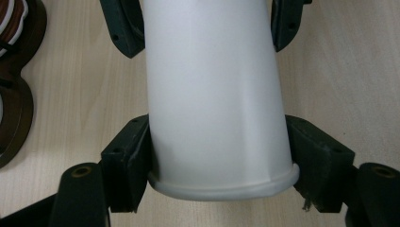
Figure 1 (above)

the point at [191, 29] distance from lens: 6.9 cm
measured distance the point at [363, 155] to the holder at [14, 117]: 28.6 cm
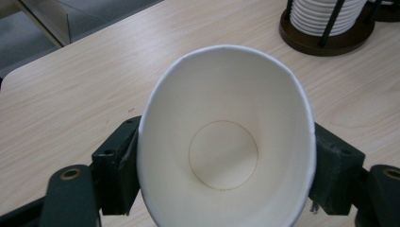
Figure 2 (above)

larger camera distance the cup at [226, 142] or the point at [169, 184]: The cup at [226, 142]
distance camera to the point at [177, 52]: 28.6 cm
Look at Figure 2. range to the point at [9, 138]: 25.9 cm
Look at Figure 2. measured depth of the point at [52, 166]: 22.9 cm
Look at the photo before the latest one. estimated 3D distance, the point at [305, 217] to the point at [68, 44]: 25.9 cm
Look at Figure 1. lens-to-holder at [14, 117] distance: 19.2 cm
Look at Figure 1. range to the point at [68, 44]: 21.0 cm
